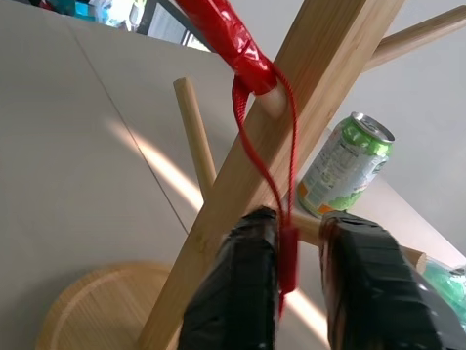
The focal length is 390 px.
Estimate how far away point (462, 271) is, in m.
0.27
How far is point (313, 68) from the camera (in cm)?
12.2
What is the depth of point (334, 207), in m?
0.41
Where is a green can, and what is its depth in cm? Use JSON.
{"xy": [356, 151], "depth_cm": 38.4}
